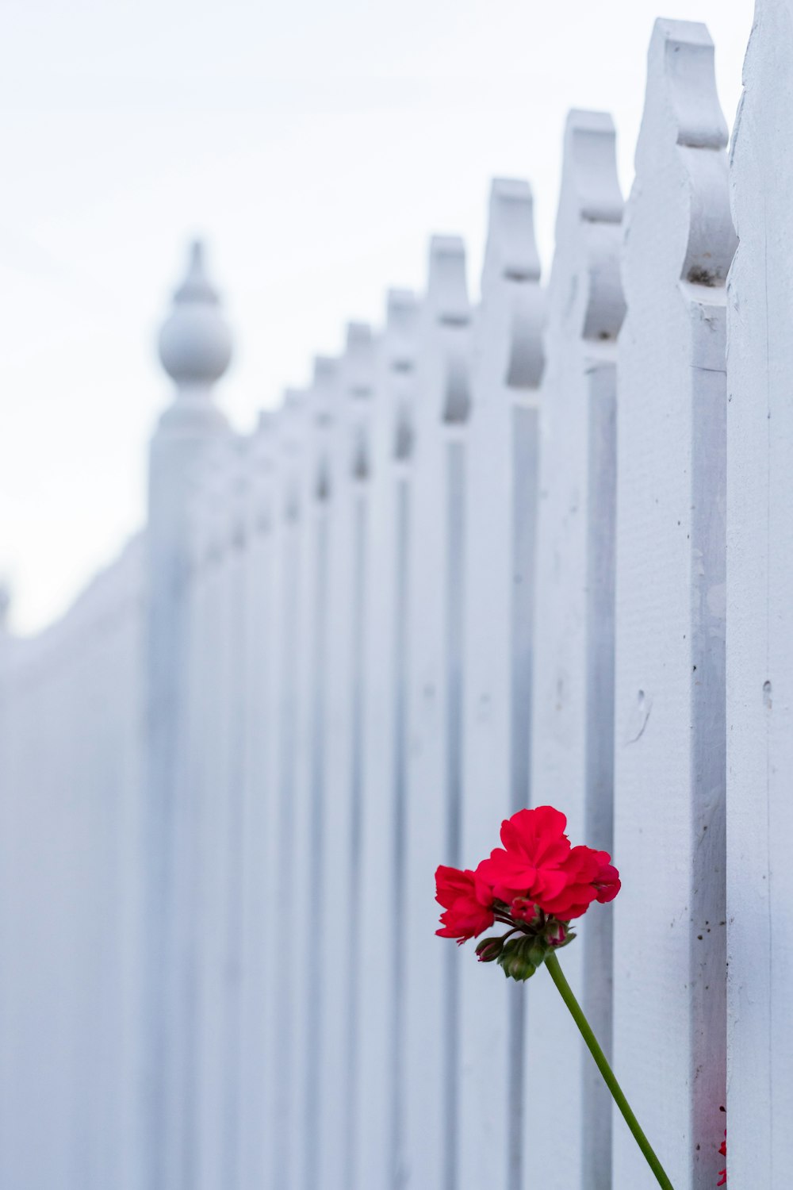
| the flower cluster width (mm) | 68 |
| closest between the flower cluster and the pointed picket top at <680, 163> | flower cluster |
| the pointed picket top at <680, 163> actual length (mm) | 116 |
